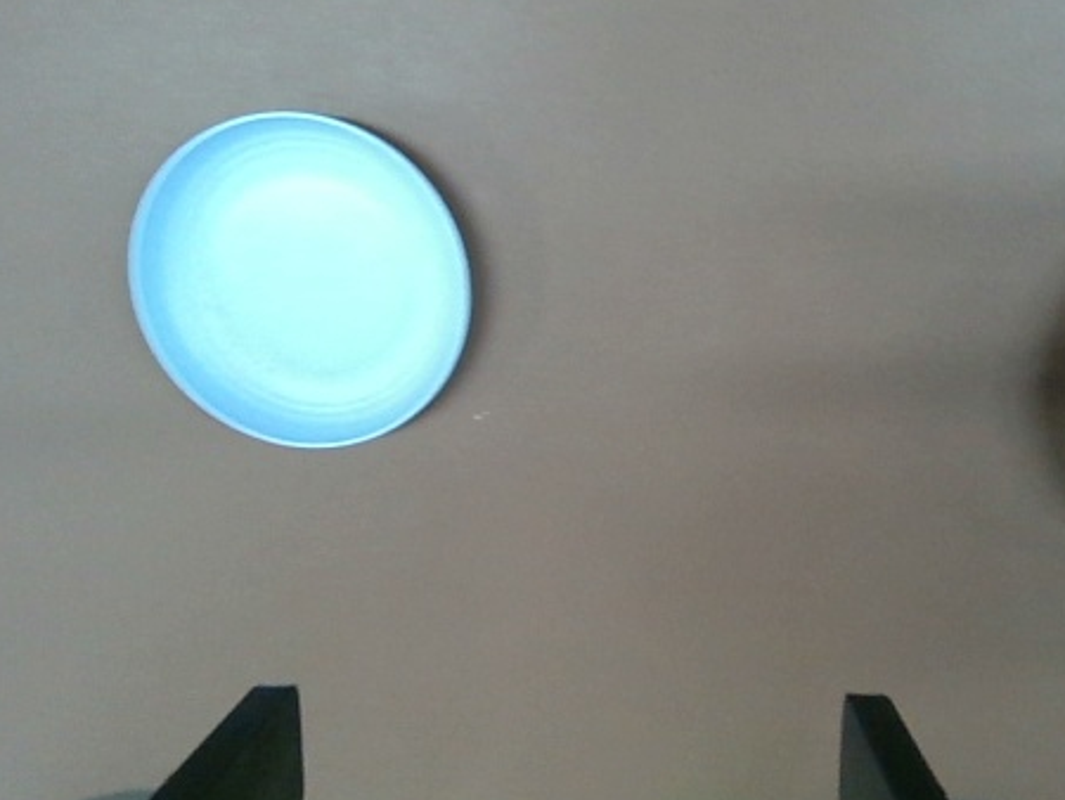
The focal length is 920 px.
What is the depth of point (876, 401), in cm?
57.7
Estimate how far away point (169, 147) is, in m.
0.539
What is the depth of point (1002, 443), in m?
0.584
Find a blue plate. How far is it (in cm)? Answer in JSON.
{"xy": [299, 271], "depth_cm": 55.5}
